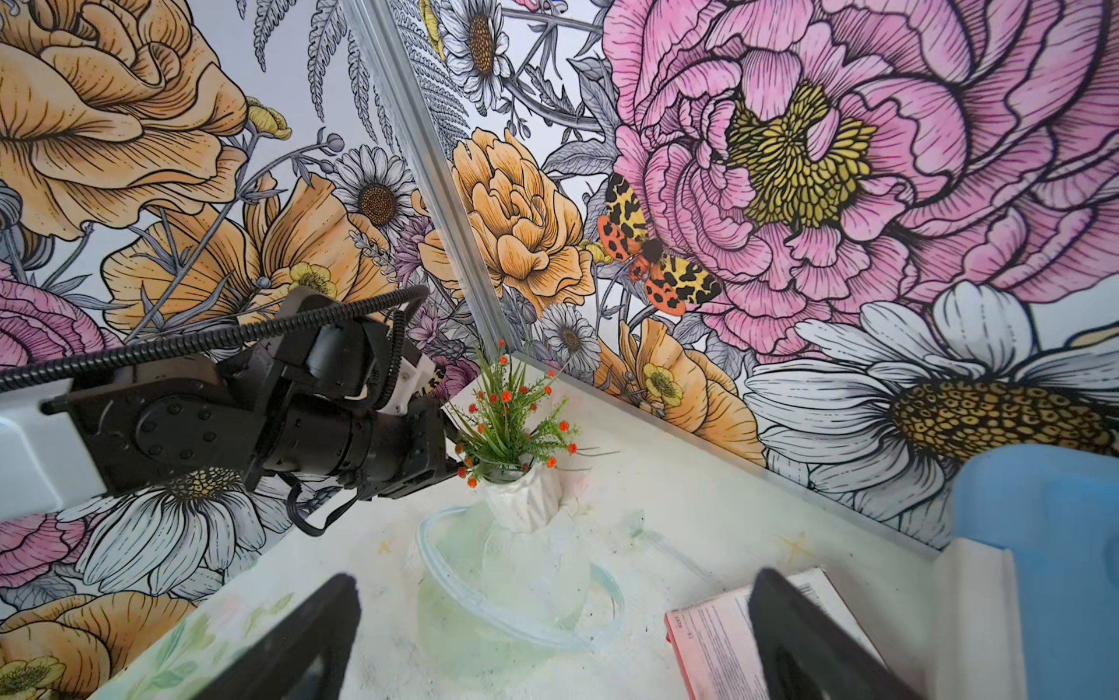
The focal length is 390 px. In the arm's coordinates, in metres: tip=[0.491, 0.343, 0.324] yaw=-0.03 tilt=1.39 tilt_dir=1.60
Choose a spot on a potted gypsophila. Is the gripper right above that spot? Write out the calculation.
Potted gypsophila: at (507, 453)
Where the gripper would land: below the image
Gap right in the image ≈ -0.107 m
Gap up in the image ≈ 0.237 m
Image right, in the arm's axes = (cos(yaw), sin(yaw)) = (cos(-0.03), sin(-0.03)) = (1.000, -0.030)
Image up, in the arm's axes = (-sin(yaw), cos(yaw)) = (0.030, 1.000)
Move = gap right × image right + gap up × image up = -0.107 × (1.000, -0.030) + 0.237 × (0.030, 1.000) = (-0.100, 0.240) m
Goal = tip + move = (0.491, 0.343) + (-0.100, 0.240) = (0.391, 0.583) m
Distance to move = √((-0.100)² + 0.240²) = 0.260 m
Lined up (within 0.02 m)? 0.260 ≥ 0.02, so no
